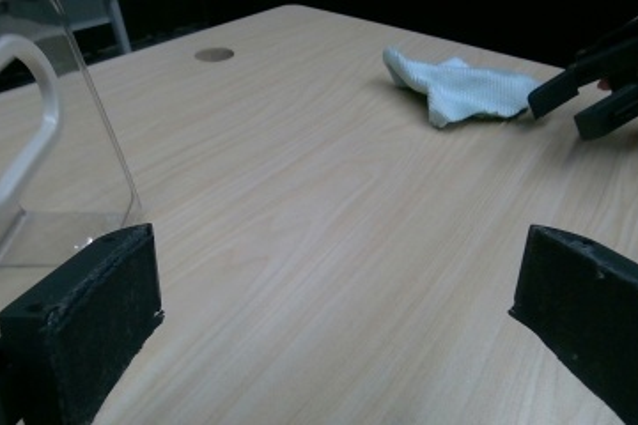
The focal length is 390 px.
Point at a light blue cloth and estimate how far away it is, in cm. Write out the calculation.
Pixel: (468, 92)
Opposite edges: (396, 83), (526, 107)
Apparent size = sqrt((526 - 396)^2 + (107 - 83)^2) = 132 px
True size: about 13.0 cm
Depth = focal length * true size / apparent size = 390 * 13.0 / 132 = 38.4 cm
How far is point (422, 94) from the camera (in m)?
0.407
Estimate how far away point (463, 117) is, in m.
0.347
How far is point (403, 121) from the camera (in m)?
0.365
